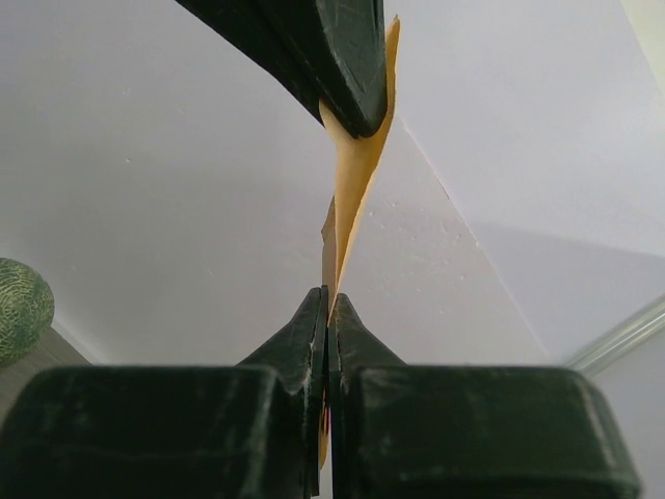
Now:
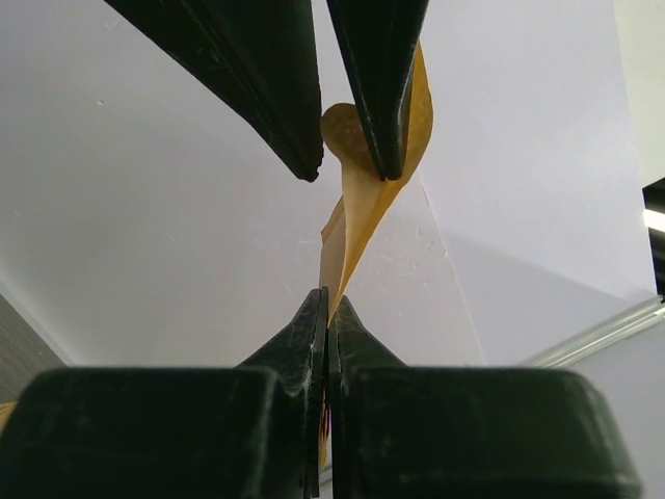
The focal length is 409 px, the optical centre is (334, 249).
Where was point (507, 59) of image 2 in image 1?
[500, 40]
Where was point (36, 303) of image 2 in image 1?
[101, 348]
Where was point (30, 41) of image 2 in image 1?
[66, 119]
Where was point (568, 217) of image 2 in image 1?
[604, 185]
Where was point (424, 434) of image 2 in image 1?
on the gripper
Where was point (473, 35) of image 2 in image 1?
[459, 25]
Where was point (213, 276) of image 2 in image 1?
[252, 300]
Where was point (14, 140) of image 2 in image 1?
[64, 206]
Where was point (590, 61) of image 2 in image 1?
[591, 21]
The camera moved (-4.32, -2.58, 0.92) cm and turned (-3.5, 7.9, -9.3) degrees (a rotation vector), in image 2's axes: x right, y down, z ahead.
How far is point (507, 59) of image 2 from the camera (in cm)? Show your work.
Same point in image 1: (500, 40)
Lens distortion: small
With the camera's turn undone = (500, 40) rotated by (3.5, -7.9, 9.3) degrees = (474, 44)
Parallax in x = 474 − 507 = -33 px
Pixels from centre = 474 − 334 = 140 px
Depth = (focal length × move right − pixels from centre × move ahead) / parallax = (409 × (-4.32) − 140 × 0.92) / (-33) = (-1766.88 − 128.8) / (-33) = -1895.68 / (-33) = 57.4 cm
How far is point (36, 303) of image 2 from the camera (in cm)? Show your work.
Same point in image 1: (101, 348)
Lens distortion: small
With the camera's turn undone = (101, 348) rotated by (3.5, -7.9, 9.3) degrees = (10, 283)
Parallax in x = 10 − 36 = -26 px
Pixels from centre = 10 − 334 = -324 px
Depth = (focal length × move right − pixels from centre × move ahead) / parallax = (409 × (-4.32) − (-324) × 0.92) / (-26) = (-1766.88 − (-298.08)) / (-26) = -1468.8 / (-26) = 56.5 cm
